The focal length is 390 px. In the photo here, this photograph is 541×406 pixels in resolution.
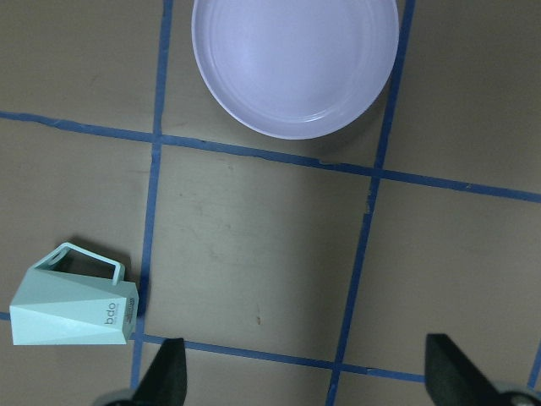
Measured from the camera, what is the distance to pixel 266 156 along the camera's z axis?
424 mm

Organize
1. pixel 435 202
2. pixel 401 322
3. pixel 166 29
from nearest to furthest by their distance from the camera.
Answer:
pixel 166 29, pixel 435 202, pixel 401 322

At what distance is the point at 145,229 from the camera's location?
44.0 cm

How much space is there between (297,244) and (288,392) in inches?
7.41

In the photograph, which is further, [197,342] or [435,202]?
[197,342]

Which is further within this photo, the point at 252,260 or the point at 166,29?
the point at 252,260

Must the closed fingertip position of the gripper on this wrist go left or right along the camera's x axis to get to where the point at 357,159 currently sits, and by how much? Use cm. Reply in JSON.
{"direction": "right", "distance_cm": 7.9}

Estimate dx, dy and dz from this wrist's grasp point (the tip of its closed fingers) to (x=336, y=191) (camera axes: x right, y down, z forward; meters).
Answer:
(0.057, -0.072, 0.271)

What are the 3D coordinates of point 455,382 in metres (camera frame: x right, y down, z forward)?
(0.057, 0.055, 0.121)

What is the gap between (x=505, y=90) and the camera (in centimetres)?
40.9

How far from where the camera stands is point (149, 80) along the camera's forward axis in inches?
16.06

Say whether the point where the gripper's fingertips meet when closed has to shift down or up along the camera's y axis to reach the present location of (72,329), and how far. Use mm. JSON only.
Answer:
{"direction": "down", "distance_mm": 67}

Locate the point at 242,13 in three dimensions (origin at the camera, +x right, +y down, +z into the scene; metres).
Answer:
(-0.030, -0.188, 0.387)

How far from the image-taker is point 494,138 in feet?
1.374

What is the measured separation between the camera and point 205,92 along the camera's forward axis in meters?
0.410

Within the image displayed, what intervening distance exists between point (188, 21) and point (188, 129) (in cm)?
10.8

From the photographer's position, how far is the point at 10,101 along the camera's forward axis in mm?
412

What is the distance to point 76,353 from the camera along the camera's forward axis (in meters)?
0.471

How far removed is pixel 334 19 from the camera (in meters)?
0.390

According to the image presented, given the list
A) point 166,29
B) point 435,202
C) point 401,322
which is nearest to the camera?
point 166,29

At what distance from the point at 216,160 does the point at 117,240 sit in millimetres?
146

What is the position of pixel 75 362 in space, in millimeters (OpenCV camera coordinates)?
(-239, 191, 474)

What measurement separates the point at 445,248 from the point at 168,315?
1.077ft

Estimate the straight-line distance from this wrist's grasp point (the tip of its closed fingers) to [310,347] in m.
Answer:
0.331

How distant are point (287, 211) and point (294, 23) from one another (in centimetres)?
19.4

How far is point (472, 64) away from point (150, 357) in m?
0.486

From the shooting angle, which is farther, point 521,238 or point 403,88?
point 521,238
